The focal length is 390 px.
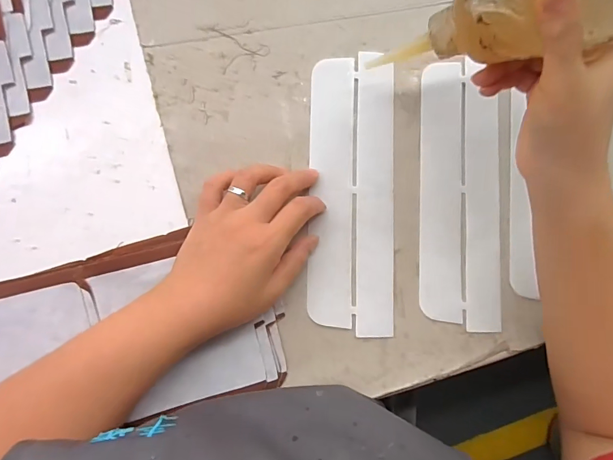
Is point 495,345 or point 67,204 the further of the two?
point 495,345

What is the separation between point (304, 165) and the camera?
312mm

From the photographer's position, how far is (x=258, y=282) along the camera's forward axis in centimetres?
25.8

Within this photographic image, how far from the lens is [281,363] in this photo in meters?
0.294

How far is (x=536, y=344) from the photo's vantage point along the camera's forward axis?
0.320 metres

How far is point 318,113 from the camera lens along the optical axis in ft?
1.032

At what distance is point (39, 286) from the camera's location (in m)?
0.274

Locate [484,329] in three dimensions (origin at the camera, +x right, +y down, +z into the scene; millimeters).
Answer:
(145, 81, 315)

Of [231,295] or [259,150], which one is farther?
[259,150]

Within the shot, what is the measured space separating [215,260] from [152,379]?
8.5cm

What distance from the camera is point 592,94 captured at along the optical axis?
0.217m

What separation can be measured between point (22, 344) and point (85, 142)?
15.1 centimetres

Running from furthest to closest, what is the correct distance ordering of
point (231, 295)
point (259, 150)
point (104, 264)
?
1. point (259, 150)
2. point (104, 264)
3. point (231, 295)

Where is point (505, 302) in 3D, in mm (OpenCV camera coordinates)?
(166, 61, 323)

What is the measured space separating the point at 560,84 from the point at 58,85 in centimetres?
33.8

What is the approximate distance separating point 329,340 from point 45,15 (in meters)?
0.327

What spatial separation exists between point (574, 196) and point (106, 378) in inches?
12.01

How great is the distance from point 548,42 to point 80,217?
324 mm

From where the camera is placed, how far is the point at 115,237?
0.293 meters

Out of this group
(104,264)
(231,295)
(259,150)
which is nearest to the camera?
(231,295)

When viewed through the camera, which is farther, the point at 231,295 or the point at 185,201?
the point at 185,201

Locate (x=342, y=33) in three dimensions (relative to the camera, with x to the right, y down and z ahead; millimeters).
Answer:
(30, -163, 322)

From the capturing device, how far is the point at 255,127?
0.308m
